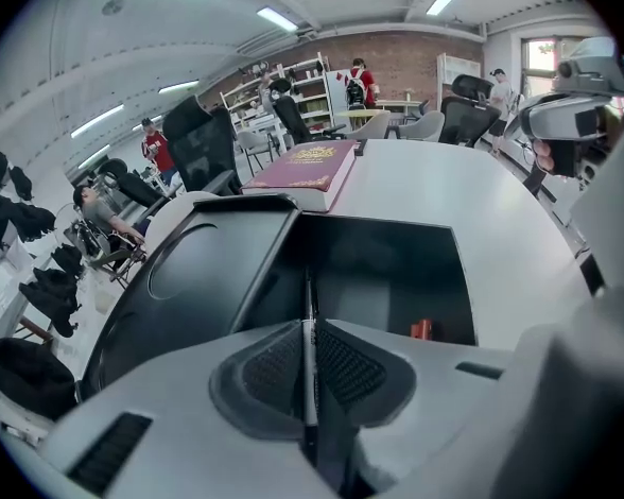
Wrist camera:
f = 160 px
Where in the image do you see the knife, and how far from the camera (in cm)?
Not visible.
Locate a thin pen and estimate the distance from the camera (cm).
<307, 289>, 13.5 centimetres
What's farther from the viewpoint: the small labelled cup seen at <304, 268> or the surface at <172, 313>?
No small labelled cup in view.
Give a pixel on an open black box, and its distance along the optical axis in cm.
<388, 273>, 13.7 centimetres
